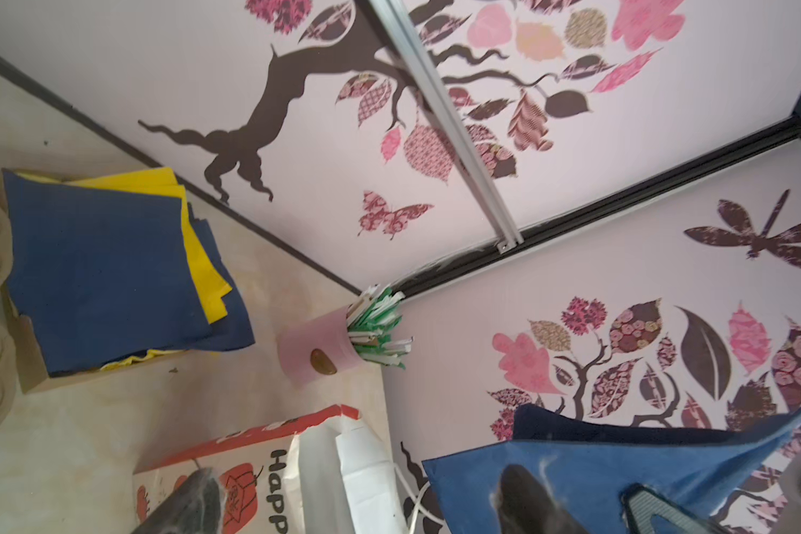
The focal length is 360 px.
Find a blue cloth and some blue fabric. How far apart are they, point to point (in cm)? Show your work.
Blue cloth: pixel (230, 336), depth ≈ 48.7 cm
Blue fabric: pixel (101, 287), depth ≈ 40.2 cm
Gap in the image plane ≈ 13.0 cm
Depth gap = 48.7 - 40.2 = 8.5 cm
Straight-line distance = sqrt(gap in the image plane^2 + depth gap^2) = sqrt(13.0^2 + 8.5^2) = 15.5 cm
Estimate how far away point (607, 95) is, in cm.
60.9
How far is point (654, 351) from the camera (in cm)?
70.4
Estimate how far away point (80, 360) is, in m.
0.353
